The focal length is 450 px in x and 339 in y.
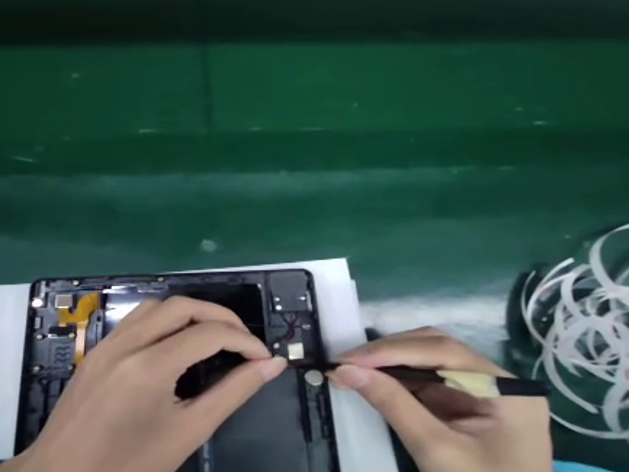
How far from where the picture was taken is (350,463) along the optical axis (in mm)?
242

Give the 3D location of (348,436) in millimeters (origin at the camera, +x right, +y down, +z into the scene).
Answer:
(14, 132, 246)

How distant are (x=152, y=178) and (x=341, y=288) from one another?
15.3 centimetres

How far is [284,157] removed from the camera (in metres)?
0.312

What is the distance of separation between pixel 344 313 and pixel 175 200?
0.140 m

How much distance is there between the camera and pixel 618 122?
0.382 metres

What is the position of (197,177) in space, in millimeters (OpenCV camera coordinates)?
(-80, -53, 294)

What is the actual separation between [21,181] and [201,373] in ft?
0.658

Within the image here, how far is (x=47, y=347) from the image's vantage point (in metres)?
0.227

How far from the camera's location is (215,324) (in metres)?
0.210

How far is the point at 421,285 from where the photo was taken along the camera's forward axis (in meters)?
0.303

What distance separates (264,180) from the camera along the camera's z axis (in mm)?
302

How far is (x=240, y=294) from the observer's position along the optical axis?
0.254m

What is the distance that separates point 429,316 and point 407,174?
12.3 centimetres

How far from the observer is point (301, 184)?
0.305 meters

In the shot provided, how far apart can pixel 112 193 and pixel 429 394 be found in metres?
0.239

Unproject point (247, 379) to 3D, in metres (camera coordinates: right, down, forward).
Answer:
(-0.033, 0.089, 0.219)
